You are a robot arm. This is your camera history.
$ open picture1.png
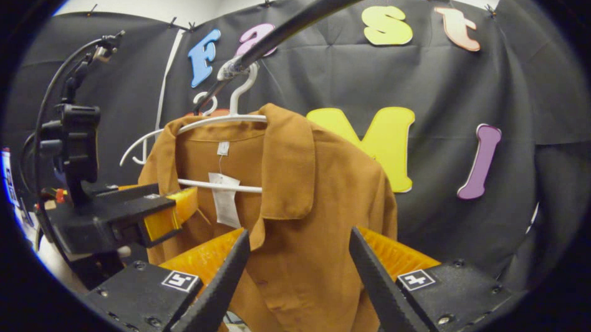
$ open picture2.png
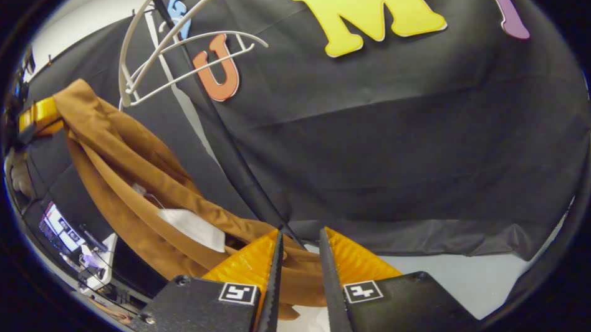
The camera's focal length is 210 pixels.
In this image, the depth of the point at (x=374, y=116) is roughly 49.6 centimeters.
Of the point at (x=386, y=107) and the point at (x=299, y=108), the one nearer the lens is the point at (x=386, y=107).
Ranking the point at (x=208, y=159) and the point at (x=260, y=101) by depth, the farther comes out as the point at (x=208, y=159).
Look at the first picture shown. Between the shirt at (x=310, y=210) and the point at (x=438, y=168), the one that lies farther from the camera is the point at (x=438, y=168).
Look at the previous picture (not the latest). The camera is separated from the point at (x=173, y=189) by 25.2 centimeters.
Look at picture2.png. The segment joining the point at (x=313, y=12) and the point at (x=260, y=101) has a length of 38.8 centimeters.
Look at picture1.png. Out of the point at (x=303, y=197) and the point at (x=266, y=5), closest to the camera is the point at (x=303, y=197).
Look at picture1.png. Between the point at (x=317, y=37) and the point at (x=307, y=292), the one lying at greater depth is the point at (x=317, y=37).
